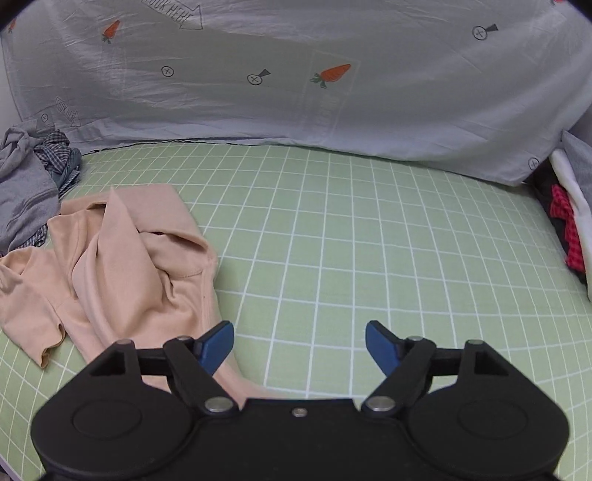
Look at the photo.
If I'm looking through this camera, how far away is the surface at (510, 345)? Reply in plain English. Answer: Along the camera's viewing axis, the surface at (510, 345) is 23.9 cm out.
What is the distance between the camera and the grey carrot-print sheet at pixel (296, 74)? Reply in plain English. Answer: From the look of it, the grey carrot-print sheet at pixel (296, 74) is 39.7 cm from the camera.
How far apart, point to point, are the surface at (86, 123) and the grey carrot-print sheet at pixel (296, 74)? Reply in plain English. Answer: The grey carrot-print sheet at pixel (296, 74) lies at a distance from the surface at (86, 123) of about 59.2 cm.
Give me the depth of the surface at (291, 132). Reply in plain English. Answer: From the viewpoint of this photo, the surface at (291, 132) is 49.4 cm away.
